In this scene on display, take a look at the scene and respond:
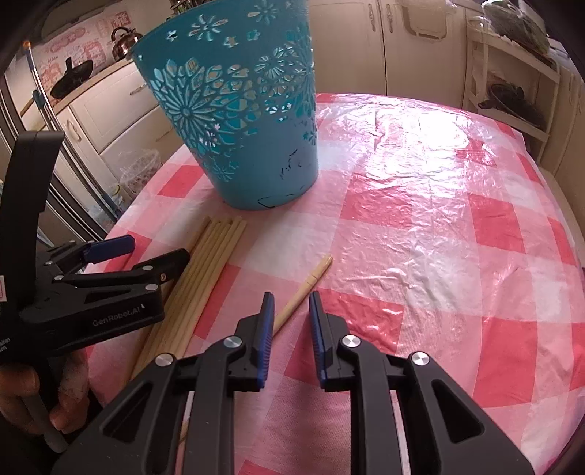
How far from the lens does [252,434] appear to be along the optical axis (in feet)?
0.287

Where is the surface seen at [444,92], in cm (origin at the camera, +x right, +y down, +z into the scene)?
(66.6, -66.5, 64.3)

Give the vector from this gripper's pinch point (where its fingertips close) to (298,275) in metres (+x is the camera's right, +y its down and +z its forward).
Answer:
(0.003, -0.017, 0.015)

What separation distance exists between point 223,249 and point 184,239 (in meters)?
0.048

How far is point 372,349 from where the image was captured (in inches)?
2.89

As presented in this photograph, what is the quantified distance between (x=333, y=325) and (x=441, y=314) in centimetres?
7.1

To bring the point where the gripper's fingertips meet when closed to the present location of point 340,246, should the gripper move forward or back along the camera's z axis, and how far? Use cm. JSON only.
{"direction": "forward", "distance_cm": 2.1}

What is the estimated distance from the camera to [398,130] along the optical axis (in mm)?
223

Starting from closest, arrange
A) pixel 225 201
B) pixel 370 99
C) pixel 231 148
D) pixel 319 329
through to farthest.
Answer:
pixel 319 329 → pixel 231 148 → pixel 225 201 → pixel 370 99

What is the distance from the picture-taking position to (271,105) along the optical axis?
0.114 m

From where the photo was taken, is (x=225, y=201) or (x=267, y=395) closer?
(x=267, y=395)

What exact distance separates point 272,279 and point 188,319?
65mm

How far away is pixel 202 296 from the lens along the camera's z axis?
14.5 cm

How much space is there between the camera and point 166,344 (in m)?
0.126

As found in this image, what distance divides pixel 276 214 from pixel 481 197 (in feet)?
0.609

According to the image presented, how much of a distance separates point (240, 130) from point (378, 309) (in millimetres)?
134

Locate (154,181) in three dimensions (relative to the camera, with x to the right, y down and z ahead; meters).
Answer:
(-0.188, -0.086, 0.255)

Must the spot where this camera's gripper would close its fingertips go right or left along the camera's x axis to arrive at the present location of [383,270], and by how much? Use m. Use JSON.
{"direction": "right", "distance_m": 0.056}

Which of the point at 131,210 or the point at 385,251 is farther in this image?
the point at 131,210

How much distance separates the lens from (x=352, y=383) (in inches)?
2.59

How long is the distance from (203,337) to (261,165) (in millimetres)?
122

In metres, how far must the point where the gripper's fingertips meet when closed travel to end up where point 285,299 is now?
0.010

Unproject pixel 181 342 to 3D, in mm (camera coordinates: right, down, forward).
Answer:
(-74, 65, 126)

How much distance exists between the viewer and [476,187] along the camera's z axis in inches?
6.01

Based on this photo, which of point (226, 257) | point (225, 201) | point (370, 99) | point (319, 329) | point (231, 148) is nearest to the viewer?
point (319, 329)

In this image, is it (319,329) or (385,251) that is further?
(385,251)

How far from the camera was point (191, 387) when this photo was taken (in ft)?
0.213
